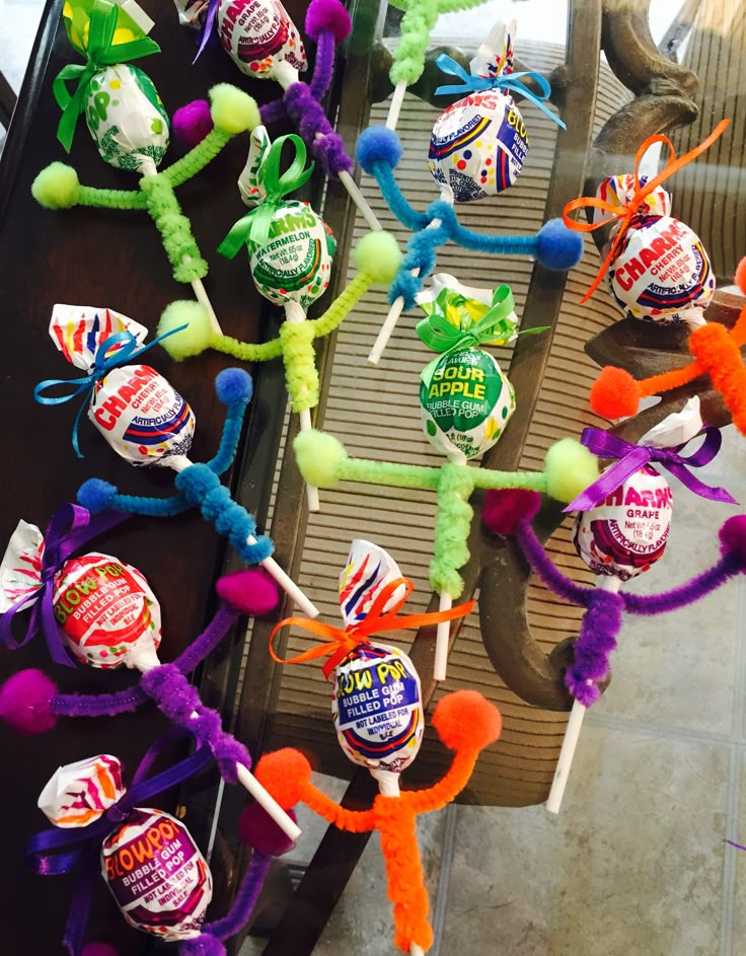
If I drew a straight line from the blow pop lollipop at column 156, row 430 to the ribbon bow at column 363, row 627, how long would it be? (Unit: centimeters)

~9.1 centimetres

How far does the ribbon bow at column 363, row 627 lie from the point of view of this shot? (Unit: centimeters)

~37.6 centimetres

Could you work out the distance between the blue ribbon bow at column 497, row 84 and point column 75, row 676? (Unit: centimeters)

~24.0 centimetres

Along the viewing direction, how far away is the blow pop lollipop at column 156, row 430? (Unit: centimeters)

~38.8 centimetres

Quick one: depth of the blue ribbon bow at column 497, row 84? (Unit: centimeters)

~40.5 centimetres

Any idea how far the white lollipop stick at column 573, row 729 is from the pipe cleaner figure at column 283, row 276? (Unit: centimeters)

~17.2 centimetres

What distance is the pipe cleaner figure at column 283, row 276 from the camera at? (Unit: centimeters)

~39.6 centimetres

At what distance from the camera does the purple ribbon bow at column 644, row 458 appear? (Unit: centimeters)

~37.9 centimetres

